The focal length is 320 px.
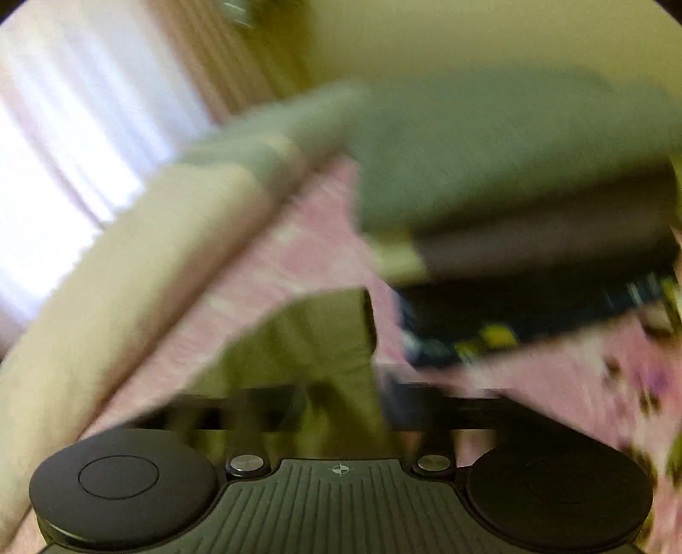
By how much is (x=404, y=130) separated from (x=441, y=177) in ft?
0.227

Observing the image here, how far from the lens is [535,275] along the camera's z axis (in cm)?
21.7

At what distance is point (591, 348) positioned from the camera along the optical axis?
0.229 metres

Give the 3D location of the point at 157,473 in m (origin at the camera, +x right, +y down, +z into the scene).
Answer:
(-0.036, 0.035, 0.048)

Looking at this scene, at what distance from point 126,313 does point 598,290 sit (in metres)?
0.635

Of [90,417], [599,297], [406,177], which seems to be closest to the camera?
[406,177]

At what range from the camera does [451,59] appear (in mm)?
798

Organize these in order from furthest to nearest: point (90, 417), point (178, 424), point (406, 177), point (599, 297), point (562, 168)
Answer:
point (90, 417)
point (599, 297)
point (406, 177)
point (562, 168)
point (178, 424)

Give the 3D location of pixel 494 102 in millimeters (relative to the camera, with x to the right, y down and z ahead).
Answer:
(115, -144, 186)

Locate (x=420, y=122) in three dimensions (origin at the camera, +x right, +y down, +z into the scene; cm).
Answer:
(6.1, -13.2, 21.4)

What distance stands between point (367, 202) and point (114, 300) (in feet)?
1.656

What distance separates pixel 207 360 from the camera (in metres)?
0.425

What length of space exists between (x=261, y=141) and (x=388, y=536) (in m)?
0.654

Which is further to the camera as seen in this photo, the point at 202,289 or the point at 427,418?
the point at 202,289

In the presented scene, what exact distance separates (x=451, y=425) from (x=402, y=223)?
14.0 cm

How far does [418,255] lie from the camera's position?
0.207m

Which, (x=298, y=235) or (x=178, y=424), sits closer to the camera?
(x=178, y=424)

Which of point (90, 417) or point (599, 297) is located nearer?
point (599, 297)

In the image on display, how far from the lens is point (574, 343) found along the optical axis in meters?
0.241

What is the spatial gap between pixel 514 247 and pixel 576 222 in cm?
5.4

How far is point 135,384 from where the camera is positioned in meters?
0.453

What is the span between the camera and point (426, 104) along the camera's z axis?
224 millimetres

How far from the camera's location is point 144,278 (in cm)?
46.5
